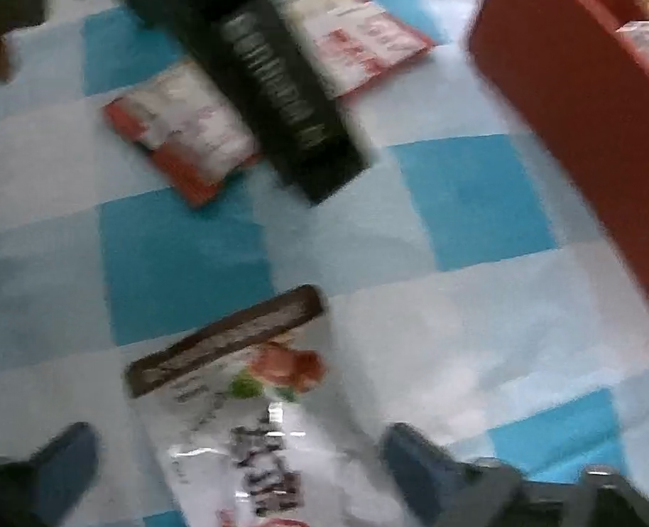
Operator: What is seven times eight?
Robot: Fifty-six
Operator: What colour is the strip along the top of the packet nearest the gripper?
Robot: Dark brown
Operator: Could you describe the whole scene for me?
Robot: A blue and white checked cloth covers the surface, with a mostly white packet with a brown top edge lying between dark gripper fingers. Further up are red-and-white packaging and a dark object with pale lettering. A reddish-brown box-like object sits in the upper right corner.
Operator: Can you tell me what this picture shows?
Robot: A blurry close-up from above shows some packets and a dark object over a checked tablecloth, with gripper parts at the lower edge.
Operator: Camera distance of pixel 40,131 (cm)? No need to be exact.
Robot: Roughly 18 cm
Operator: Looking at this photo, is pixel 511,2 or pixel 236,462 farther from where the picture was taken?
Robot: Pixel 511,2
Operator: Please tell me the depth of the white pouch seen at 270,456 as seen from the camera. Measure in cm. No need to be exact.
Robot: Roughly 15 cm
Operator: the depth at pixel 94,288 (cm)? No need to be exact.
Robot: Roughly 16 cm
